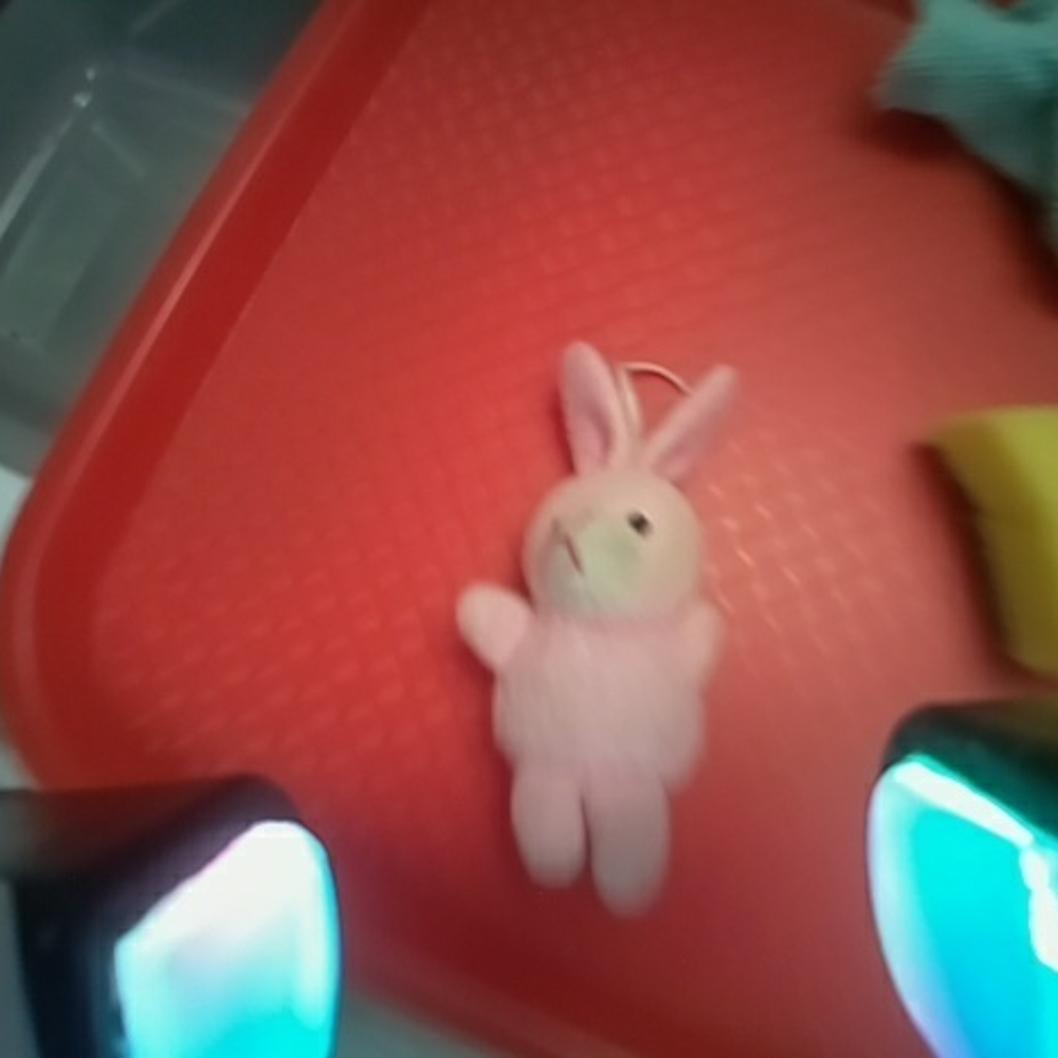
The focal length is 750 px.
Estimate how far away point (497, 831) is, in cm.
15.9
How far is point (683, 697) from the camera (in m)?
0.139
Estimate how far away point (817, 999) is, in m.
0.154
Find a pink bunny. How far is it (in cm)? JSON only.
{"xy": [604, 665], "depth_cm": 13.6}
